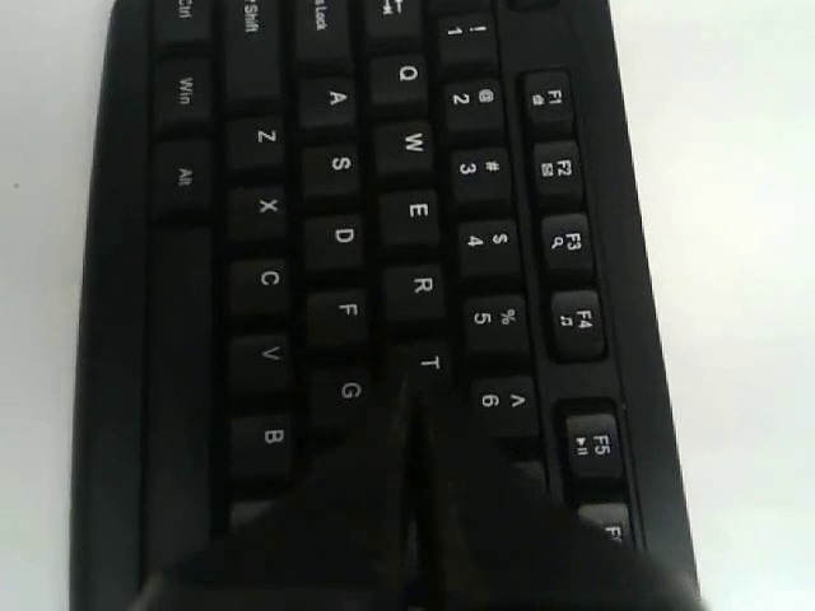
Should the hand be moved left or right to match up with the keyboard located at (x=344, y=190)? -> left
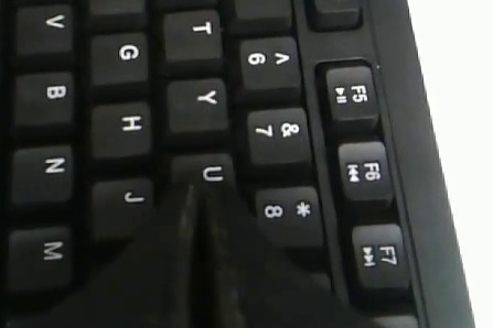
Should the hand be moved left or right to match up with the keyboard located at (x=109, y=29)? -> left
